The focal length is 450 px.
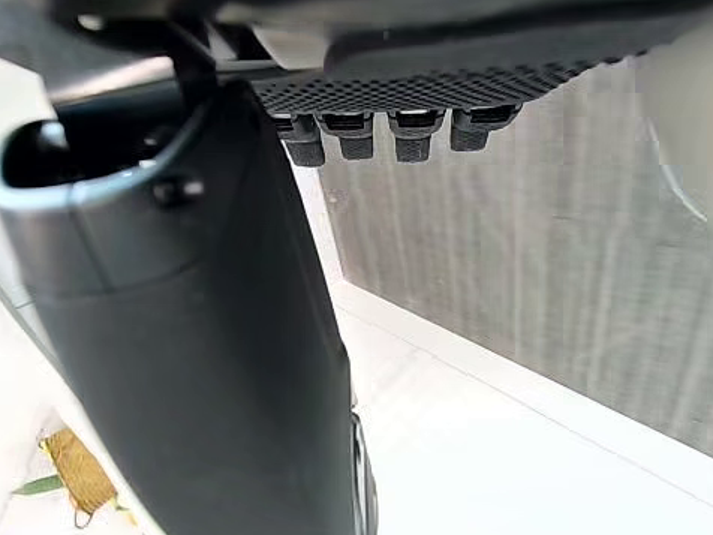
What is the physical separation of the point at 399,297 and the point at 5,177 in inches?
49.91

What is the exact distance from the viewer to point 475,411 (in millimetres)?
977

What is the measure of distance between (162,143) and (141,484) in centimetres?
4.6

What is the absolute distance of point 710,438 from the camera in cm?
81.4

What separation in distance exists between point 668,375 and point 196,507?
3.167 feet

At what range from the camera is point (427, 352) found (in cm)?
112.4

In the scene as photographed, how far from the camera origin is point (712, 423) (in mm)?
798

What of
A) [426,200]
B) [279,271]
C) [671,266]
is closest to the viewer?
[279,271]

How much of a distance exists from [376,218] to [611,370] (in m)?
0.638

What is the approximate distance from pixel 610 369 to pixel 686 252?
0.319 meters

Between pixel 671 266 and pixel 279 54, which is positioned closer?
pixel 279 54

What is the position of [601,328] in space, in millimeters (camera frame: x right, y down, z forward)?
(473, 119, 857)

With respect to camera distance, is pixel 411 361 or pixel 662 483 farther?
pixel 411 361

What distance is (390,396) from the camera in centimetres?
104.3

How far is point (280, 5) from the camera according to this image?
0.049 meters

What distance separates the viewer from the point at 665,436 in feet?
2.842

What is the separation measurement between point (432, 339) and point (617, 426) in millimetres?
439

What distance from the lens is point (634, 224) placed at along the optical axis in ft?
2.314

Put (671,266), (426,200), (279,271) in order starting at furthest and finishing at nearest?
(426,200) > (671,266) > (279,271)

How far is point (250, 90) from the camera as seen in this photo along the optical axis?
0.060 m

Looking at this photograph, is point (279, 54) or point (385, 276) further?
point (385, 276)

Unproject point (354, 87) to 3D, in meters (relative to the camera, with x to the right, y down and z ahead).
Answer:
(0.000, -0.034, 0.083)

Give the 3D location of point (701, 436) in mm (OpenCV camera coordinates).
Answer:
(646, 317, 828)
